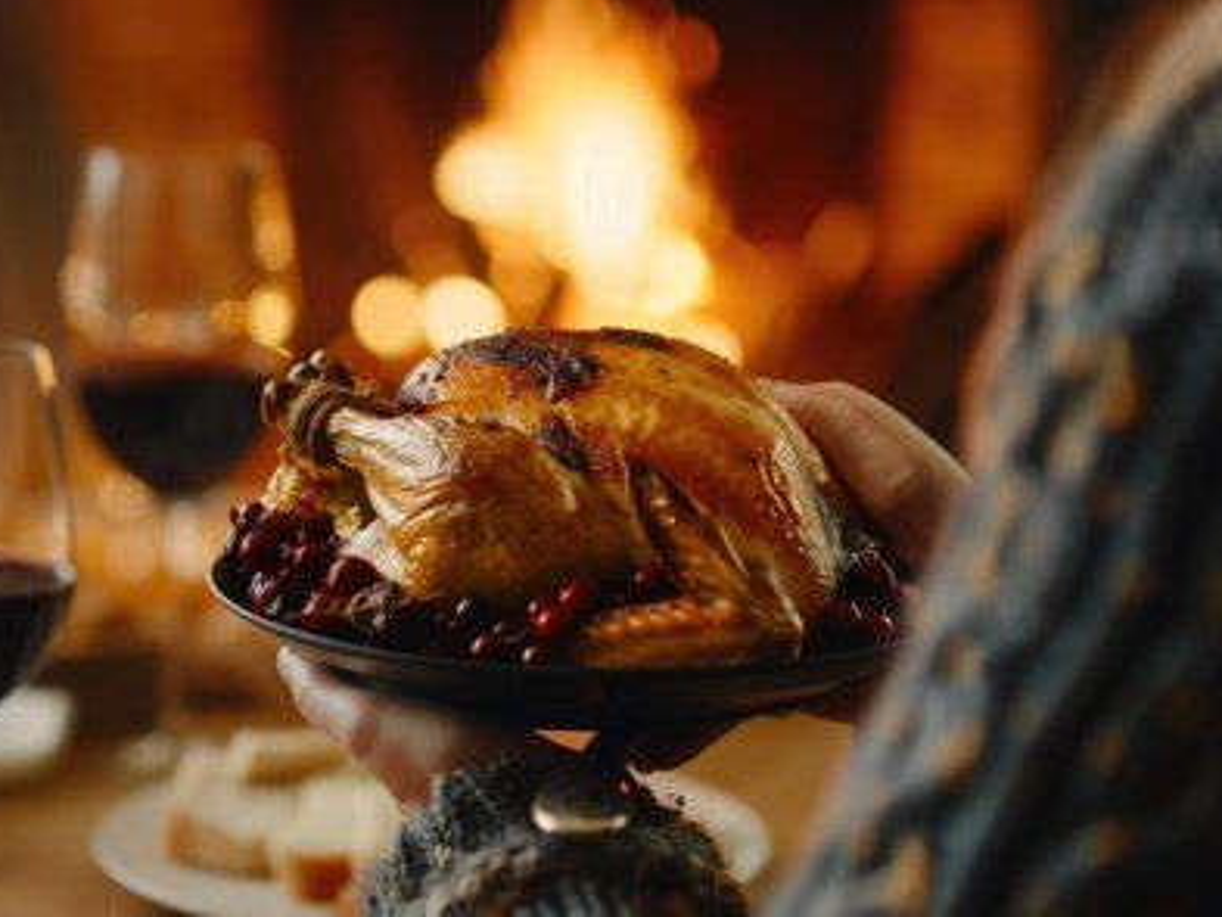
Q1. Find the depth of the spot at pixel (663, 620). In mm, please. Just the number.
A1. 1430

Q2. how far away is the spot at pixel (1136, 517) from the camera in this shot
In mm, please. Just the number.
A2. 1139

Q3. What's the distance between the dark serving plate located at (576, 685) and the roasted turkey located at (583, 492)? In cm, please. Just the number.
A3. 11.6

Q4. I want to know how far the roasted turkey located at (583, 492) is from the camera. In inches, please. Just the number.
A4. 59.0

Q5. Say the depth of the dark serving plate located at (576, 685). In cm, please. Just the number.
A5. 140.6

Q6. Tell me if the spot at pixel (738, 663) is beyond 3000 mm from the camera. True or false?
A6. false

